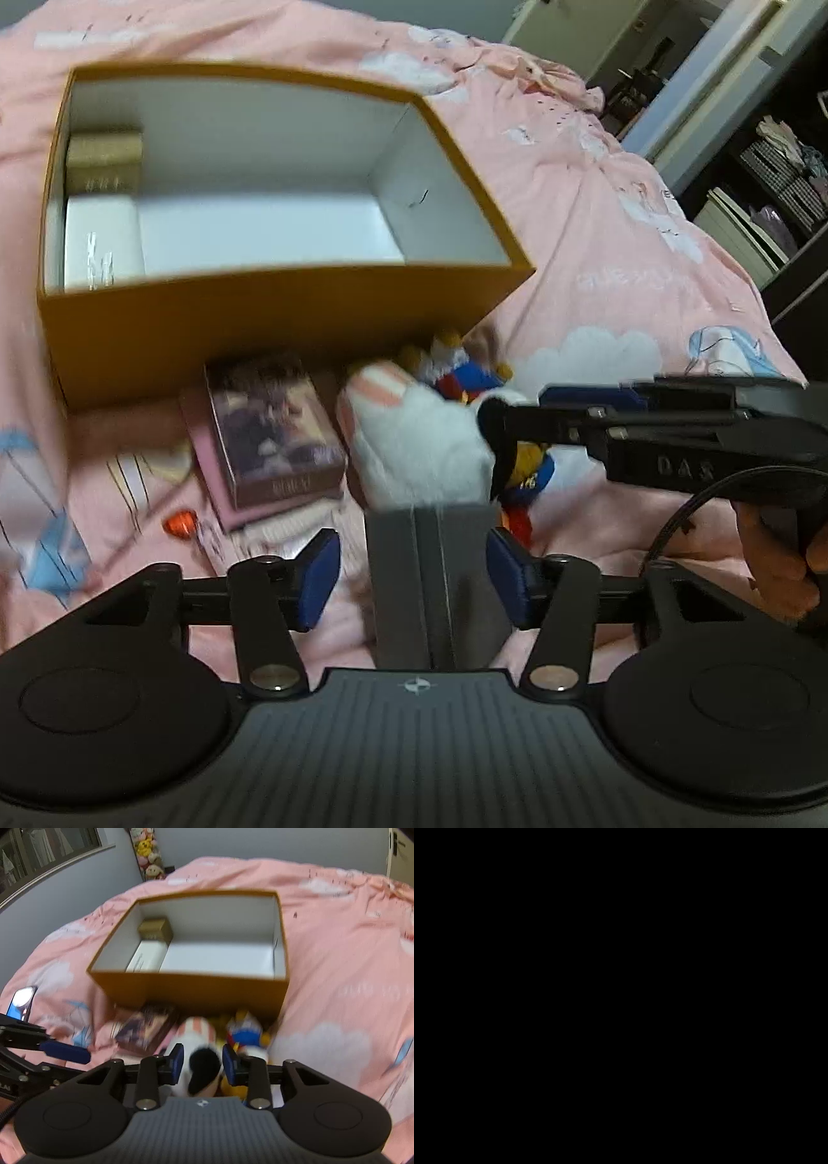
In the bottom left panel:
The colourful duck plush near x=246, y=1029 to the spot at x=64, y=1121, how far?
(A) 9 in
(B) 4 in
A
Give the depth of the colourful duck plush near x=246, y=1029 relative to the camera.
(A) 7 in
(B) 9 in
B
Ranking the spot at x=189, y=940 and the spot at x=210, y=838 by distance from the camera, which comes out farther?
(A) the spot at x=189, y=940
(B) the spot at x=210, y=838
B
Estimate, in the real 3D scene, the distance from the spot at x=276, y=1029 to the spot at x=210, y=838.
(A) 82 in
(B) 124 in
A
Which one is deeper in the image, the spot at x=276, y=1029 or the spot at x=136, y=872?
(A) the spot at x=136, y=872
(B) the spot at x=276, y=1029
A
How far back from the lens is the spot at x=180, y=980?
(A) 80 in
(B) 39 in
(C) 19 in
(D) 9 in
D
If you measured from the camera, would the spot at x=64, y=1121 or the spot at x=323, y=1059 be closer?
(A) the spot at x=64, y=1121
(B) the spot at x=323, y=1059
A
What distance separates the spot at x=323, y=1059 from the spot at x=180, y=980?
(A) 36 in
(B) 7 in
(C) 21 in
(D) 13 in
B
